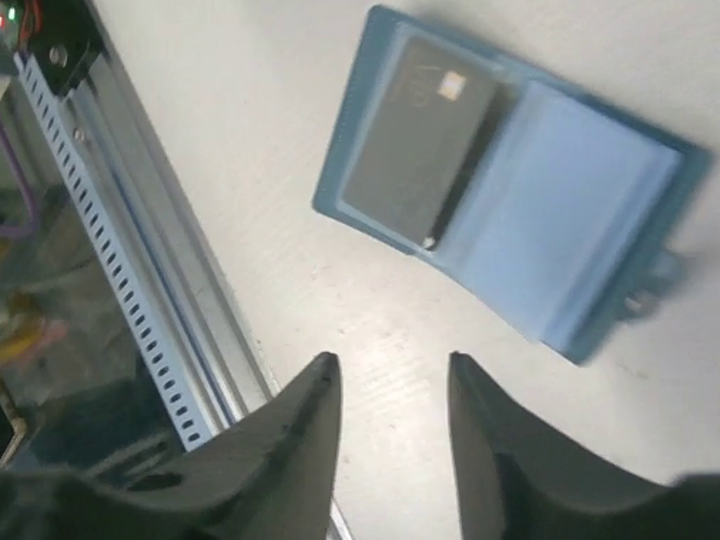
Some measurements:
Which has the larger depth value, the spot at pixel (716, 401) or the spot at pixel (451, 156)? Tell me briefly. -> The spot at pixel (451, 156) is further away.
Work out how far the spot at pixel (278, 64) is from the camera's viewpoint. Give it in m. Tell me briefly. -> 0.345 metres from the camera.
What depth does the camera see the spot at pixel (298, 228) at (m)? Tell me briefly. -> It's roughly 0.360 metres from the lens.
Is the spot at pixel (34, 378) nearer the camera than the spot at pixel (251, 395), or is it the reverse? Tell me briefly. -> Going with the spot at pixel (251, 395).
